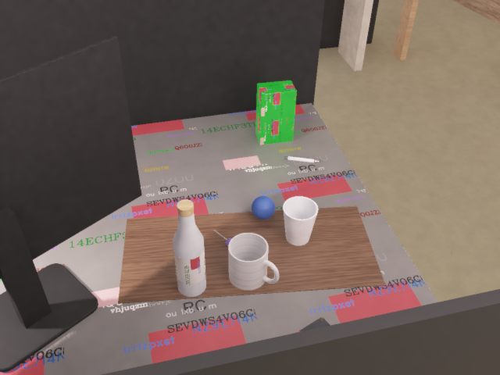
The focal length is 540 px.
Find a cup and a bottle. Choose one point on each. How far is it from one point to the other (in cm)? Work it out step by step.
Cup: pixel (298, 227), depth ≈ 118.1 cm
Bottle: pixel (189, 252), depth ≈ 102.8 cm
Offset across the image ≈ 22.4 cm
Depth offset = 118.1 − 102.8 = 15.3 cm
Distance = √(offset across the image² + depth offset²) = √(22.4² + 15.3²) = 27.1 cm
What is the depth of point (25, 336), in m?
1.03
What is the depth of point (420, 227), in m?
2.49
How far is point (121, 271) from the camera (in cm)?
116.4
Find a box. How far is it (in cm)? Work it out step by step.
Location: (275, 112)
Edge pixels: (275, 142), (276, 81)
Apparent size = √((276 − 275)² + (142 − 81)²) = 61 px
Actual size ≈ 17.2 cm
Distance from the camera = focal length × actual size / apparent size = 540 × 17.2 / 61 = 152.3 cm
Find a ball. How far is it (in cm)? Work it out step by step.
Location: (263, 207)
Edge pixels: (251, 207), (274, 207)
Apparent size = 274 − 251 = 23 px
Actual size ≈ 5.3 cm
Distance from the camera = focal length × actual size / apparent size = 540 × 5.3 / 23 = 124.4 cm
